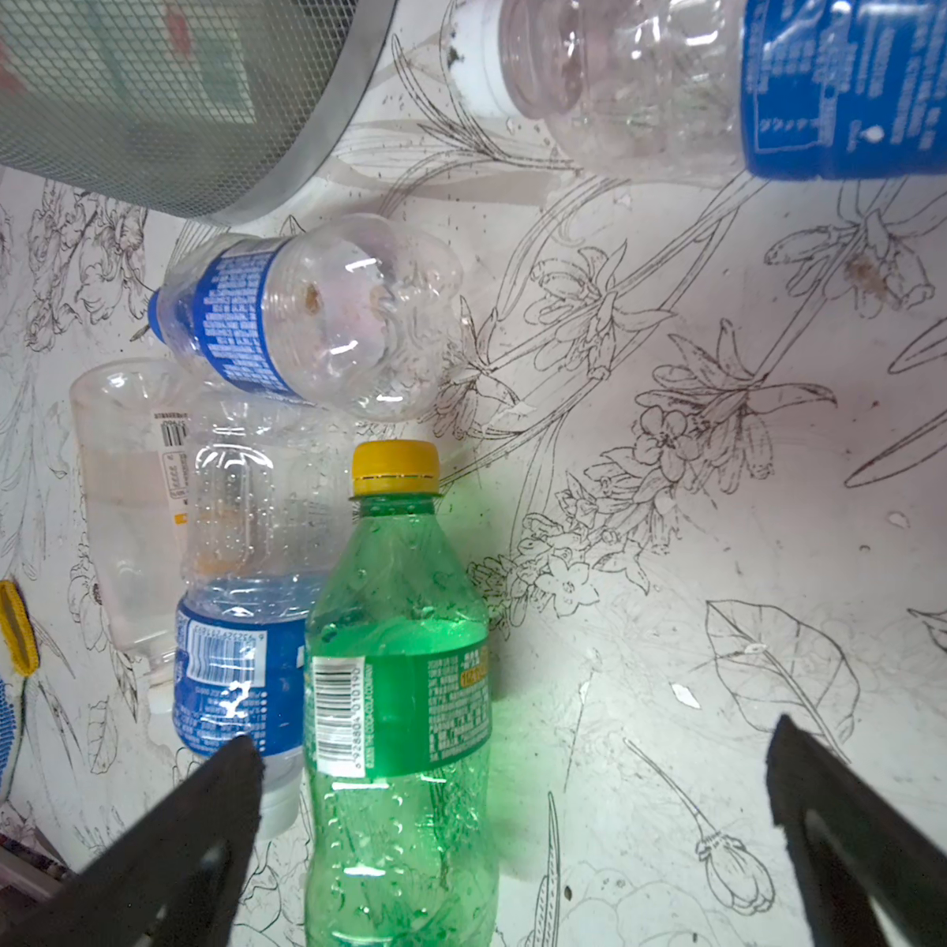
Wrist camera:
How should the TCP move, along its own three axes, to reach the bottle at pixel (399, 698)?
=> Left by 3.5 cm, down by 4.2 cm, forward by 5.1 cm.
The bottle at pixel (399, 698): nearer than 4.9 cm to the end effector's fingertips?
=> No.
